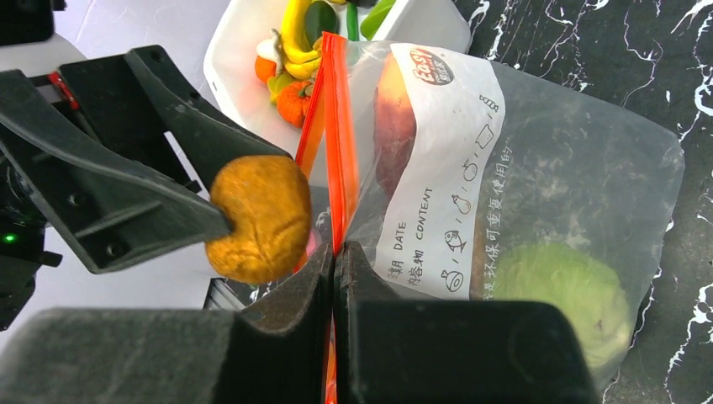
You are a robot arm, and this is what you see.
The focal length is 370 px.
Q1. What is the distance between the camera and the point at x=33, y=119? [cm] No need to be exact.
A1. Roughly 16cm.

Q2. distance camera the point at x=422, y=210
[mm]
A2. I'd estimate 157mm.

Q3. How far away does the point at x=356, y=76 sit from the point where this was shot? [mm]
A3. The depth is 166mm.

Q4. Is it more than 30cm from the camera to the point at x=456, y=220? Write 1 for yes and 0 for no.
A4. 0

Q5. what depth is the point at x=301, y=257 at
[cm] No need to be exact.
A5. Estimated at 18cm.

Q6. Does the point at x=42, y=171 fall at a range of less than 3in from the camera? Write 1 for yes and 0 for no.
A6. 0

